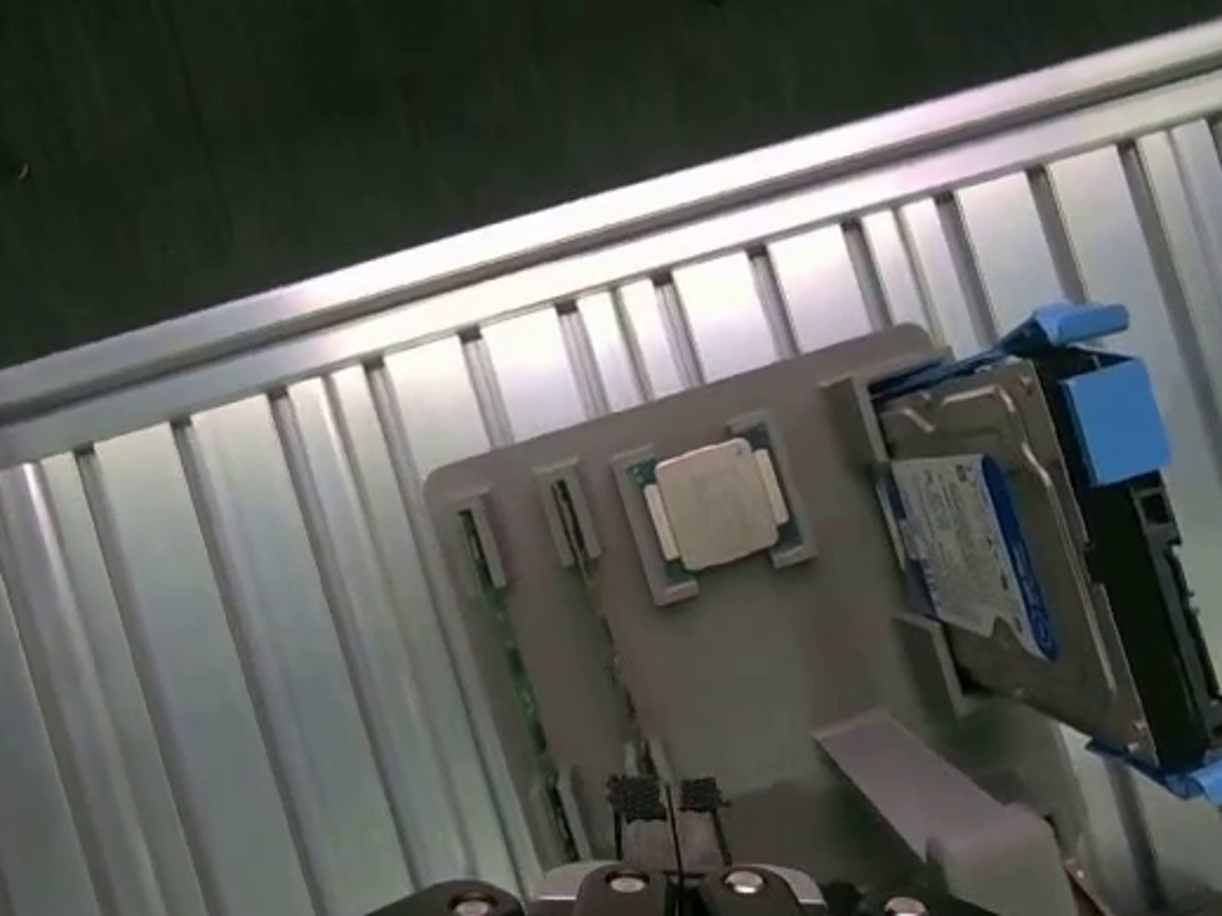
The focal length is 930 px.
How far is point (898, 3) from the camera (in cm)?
125.0
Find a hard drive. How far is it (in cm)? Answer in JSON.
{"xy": [1037, 533], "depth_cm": 23.7}
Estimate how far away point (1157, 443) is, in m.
0.21
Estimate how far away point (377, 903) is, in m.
0.36
